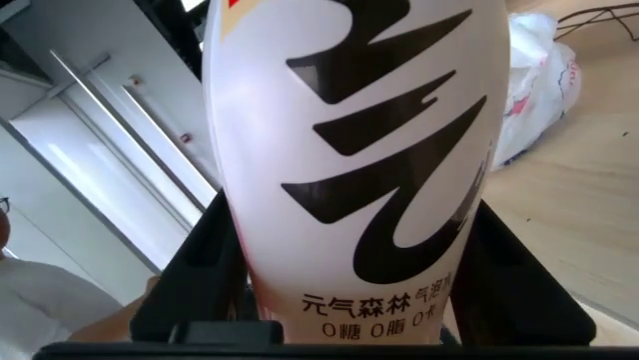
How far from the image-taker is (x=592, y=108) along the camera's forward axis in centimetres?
38.0

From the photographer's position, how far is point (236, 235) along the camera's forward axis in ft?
0.290

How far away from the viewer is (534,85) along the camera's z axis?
0.384 meters

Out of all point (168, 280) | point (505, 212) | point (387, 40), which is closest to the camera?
point (387, 40)

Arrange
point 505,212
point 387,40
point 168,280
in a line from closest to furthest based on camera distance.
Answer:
1. point 387,40
2. point 168,280
3. point 505,212

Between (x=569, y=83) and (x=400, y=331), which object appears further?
(x=569, y=83)

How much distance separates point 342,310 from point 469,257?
0.119 ft

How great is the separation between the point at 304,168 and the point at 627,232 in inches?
11.68

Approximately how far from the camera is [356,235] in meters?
0.066

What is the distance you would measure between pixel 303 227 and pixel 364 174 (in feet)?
0.056

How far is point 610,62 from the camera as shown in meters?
0.430

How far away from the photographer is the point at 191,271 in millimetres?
76

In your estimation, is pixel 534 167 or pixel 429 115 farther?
pixel 534 167

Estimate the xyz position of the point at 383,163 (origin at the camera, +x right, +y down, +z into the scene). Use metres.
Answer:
(0.012, -0.003, 0.060)

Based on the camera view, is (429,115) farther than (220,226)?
No

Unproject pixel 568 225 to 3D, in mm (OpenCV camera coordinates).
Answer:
(218, 40, 279)

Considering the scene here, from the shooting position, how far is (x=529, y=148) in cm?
40.1

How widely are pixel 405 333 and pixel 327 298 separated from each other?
2.4 centimetres

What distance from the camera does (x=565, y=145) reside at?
36.1 centimetres

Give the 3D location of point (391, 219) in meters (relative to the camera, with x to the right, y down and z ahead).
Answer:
(0.015, 0.008, 0.065)

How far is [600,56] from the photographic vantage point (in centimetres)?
45.8

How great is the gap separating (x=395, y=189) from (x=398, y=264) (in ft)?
0.061
